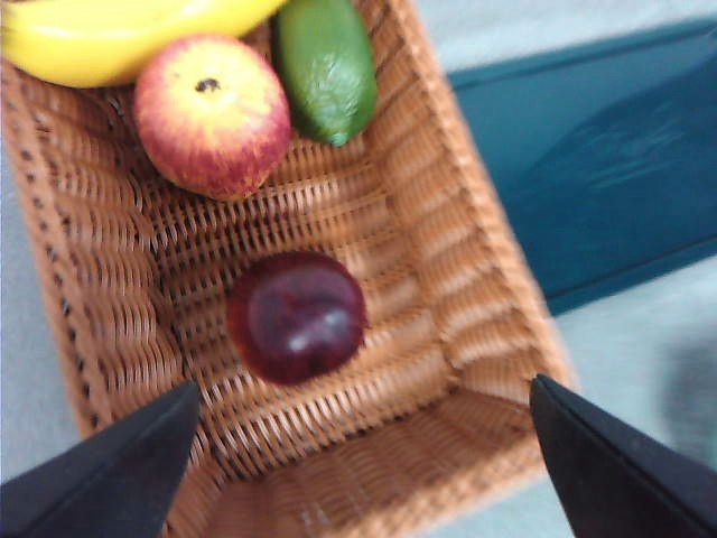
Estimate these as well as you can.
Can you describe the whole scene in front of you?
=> I'm looking down into a brown woven basket that holds a yellow banana, a red and yellow fruit, a green fruit and a dark maroon fruit. The basket rests on a pale greyish surface, with a dark teal object beside it. My two dark gripper fingers show at the lower corners of the view.
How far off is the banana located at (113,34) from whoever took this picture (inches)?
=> 8.8 inches
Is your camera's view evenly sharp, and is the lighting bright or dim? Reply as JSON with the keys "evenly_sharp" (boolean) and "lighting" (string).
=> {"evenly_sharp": false, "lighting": "bright"}
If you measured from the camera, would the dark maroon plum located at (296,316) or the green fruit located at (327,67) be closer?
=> the dark maroon plum
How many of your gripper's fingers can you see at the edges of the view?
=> Two fingers
